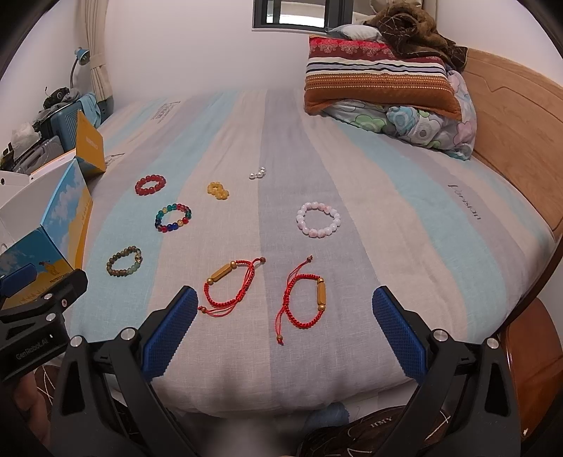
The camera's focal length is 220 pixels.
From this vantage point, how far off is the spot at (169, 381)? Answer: The camera is 16.0 cm from the spot at (169, 381).
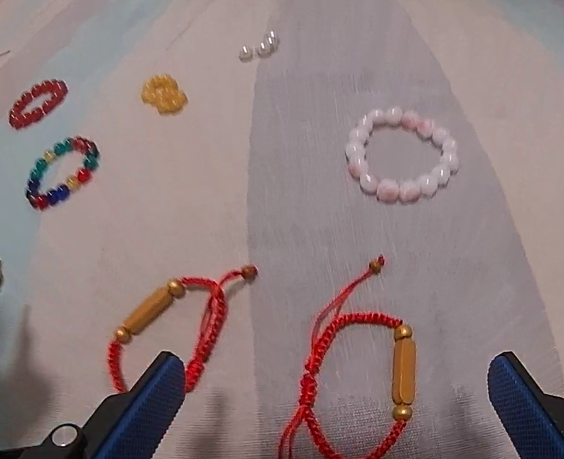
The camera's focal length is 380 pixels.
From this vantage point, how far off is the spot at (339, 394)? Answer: The camera is 15.1 cm from the spot at (339, 394).
